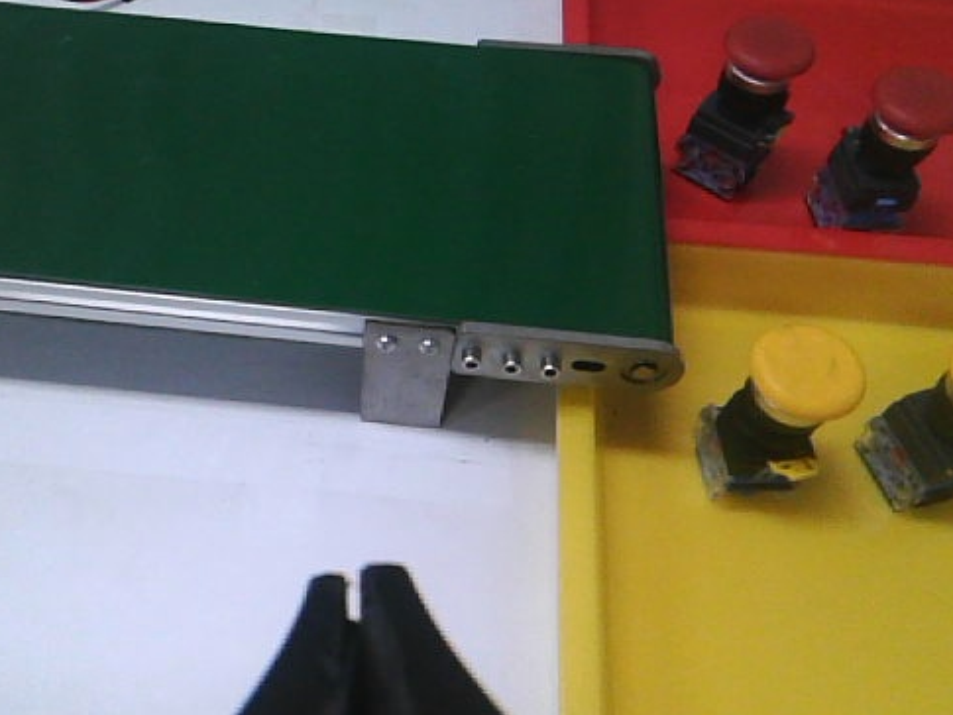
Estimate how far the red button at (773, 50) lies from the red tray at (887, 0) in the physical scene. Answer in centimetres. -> 20.1 centimetres
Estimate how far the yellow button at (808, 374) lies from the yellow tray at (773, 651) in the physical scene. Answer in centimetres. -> 10.3 centimetres
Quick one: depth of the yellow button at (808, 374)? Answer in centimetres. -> 32.4 centimetres
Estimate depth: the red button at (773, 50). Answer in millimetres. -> 411 millimetres
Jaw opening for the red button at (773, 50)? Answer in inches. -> 1.4 inches
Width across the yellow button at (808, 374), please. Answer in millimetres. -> 36 millimetres
